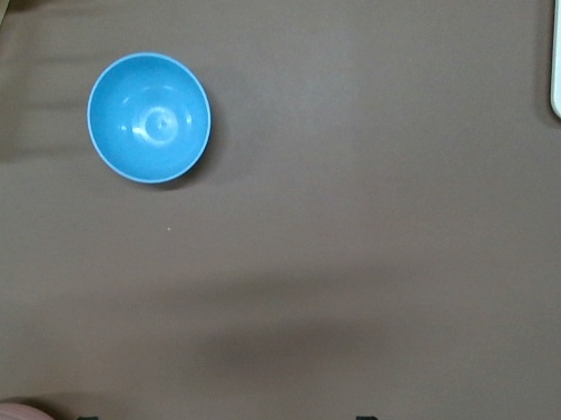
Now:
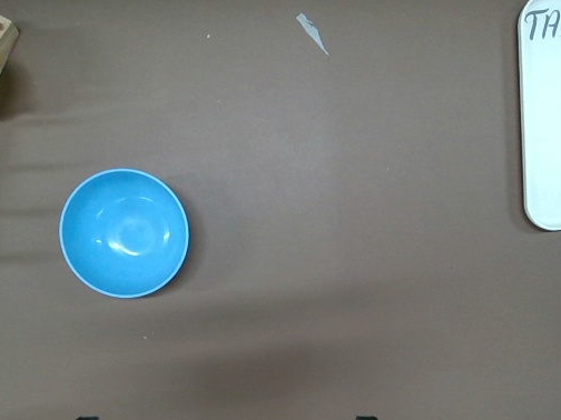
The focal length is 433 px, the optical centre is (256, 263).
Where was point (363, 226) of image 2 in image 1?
[383, 119]
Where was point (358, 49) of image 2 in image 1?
out of view
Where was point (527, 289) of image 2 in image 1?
[547, 186]
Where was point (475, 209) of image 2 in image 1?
[499, 102]
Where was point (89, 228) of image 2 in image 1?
[115, 116]
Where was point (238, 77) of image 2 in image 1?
out of view
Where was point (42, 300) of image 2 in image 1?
[73, 191]
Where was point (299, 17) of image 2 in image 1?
out of view
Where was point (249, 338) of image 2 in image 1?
[268, 230]
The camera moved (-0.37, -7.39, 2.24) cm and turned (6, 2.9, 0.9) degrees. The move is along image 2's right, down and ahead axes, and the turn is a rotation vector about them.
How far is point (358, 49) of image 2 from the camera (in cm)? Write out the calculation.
In image 1: out of view, so can't triangulate
Depth ≈ 48.1 cm
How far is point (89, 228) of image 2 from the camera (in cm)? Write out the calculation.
In image 1: (115, 116)
Lens distortion: small
Corrected for the turn = (115, 116) rotated by (-6, -2.9, -0.9) degrees = (93, 165)
Parallax in y = 165 - 228 = -63 px
Pixels from centre = 165 - 263 = -98 px
Depth = (focal length · move down - pixels from centre · move ahead) / parallax = (433 · (-7.39) - (-98) · 2.24) / (-63) = (-3199.87 - (-219.52)) / (-63) = -2980.35 / (-63) = 47.3 cm
